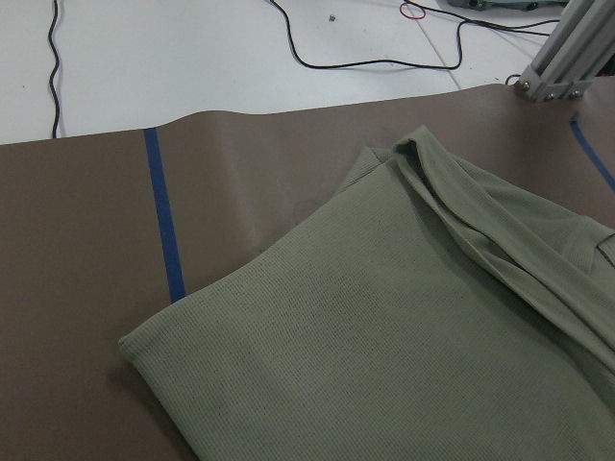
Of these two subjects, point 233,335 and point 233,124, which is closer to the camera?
point 233,335

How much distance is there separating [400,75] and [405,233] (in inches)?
13.64

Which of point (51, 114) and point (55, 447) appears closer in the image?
point (55, 447)

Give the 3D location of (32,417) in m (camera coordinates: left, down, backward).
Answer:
(0.157, 0.105, -0.252)

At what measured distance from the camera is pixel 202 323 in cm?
29.1

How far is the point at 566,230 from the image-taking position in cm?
37.6

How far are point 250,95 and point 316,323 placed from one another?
0.350 metres

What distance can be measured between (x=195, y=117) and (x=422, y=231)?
0.694ft

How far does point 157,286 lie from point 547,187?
0.339 meters

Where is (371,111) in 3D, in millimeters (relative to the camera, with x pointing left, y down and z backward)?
(-59, -114, -419)

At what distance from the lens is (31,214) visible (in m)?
0.316

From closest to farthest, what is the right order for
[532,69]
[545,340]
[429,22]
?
[545,340] < [532,69] < [429,22]

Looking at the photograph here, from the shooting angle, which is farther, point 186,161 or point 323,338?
point 186,161

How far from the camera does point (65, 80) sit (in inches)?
20.60

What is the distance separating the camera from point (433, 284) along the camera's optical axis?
0.332 metres

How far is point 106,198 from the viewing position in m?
0.331

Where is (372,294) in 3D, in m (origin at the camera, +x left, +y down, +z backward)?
(-0.046, 0.044, -0.321)

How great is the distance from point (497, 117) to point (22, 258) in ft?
1.380

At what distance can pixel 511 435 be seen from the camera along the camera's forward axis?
0.926ft

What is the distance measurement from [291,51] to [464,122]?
0.942 feet

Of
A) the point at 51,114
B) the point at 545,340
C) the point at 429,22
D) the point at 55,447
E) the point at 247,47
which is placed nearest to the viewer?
the point at 55,447

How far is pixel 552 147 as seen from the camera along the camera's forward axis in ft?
1.395

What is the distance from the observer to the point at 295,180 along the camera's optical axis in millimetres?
365
